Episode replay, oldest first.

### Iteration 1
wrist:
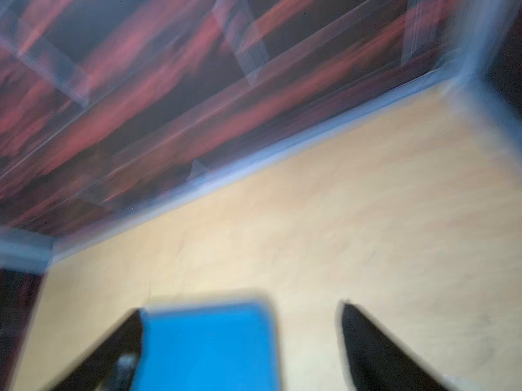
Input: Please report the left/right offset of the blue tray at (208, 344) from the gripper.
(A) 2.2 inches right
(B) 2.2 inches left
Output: (B) 2.2 inches left
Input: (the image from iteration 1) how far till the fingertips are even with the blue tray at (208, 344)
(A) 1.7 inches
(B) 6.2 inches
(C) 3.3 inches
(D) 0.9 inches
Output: (B) 6.2 inches

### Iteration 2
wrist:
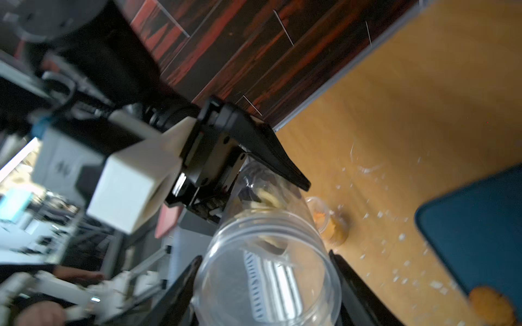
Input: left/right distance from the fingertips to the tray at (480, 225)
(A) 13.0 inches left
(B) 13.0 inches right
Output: (B) 13.0 inches right
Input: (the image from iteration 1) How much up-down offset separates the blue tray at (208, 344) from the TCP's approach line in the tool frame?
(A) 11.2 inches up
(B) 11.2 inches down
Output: (B) 11.2 inches down

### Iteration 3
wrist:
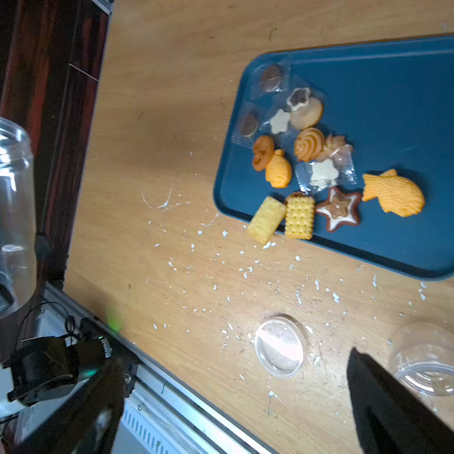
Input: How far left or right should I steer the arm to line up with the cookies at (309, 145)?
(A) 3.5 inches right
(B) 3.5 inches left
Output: (A) 3.5 inches right
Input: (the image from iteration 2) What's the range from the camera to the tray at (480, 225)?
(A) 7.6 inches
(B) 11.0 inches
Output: (B) 11.0 inches
